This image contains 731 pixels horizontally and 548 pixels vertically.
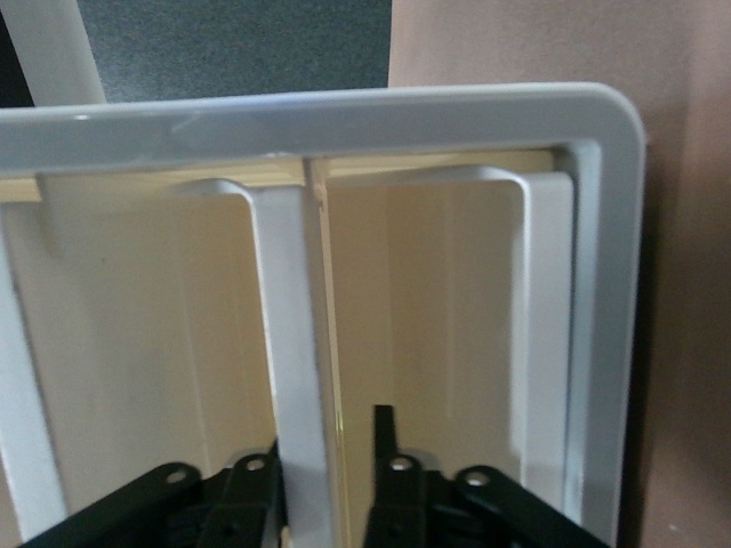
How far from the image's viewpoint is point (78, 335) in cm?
11.4

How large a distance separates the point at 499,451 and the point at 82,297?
13.0 cm

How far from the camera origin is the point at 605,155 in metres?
0.096

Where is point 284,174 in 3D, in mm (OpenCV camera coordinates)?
(-19, -24, 101)

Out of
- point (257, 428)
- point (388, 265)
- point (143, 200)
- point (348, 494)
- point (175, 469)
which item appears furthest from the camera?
point (388, 265)

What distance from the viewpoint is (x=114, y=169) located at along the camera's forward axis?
0.295 feet

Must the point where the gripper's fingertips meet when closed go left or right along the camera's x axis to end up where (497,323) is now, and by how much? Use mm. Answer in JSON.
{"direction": "right", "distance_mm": 50}

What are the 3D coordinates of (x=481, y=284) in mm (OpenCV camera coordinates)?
(38, 2, 150)

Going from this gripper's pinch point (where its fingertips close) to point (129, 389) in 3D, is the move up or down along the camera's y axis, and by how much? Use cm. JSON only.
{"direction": "up", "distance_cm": 2.9}

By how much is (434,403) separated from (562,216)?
149 millimetres

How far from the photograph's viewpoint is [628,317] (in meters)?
0.106

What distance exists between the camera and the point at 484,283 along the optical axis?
0.146 meters

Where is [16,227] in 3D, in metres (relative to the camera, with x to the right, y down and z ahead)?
(-0.079, -0.011, 0.099)

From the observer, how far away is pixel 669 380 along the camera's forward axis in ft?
0.359

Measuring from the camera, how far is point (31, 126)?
0.086 metres

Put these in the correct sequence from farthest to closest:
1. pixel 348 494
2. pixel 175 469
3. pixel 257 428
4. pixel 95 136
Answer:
pixel 257 428, pixel 348 494, pixel 175 469, pixel 95 136

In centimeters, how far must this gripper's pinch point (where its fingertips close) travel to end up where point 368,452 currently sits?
5.7

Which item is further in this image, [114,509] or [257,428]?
[257,428]

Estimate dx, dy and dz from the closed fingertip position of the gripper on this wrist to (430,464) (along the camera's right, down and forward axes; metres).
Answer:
(0.040, 0.029, 0.052)

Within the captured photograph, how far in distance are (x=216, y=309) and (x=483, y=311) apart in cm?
10.6

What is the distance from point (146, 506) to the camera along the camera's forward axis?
0.323ft

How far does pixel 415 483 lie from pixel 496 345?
5.2 centimetres

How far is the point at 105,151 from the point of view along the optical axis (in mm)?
87

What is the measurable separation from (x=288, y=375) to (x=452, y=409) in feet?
0.400

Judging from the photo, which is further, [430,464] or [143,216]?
[430,464]

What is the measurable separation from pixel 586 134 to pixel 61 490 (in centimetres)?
15.1

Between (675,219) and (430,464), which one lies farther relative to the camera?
(430,464)
